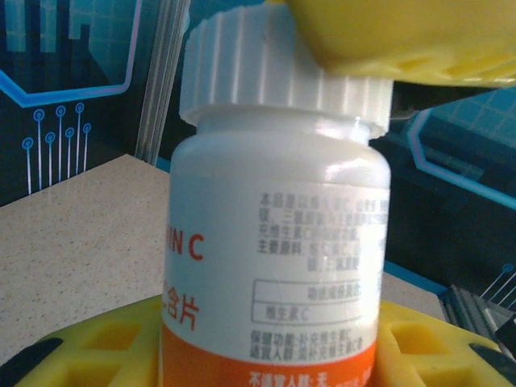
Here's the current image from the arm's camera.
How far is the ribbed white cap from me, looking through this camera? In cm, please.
Approx. 5.3 cm
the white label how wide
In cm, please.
Approx. 3.0 cm
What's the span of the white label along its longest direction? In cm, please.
Approx. 4.3 cm
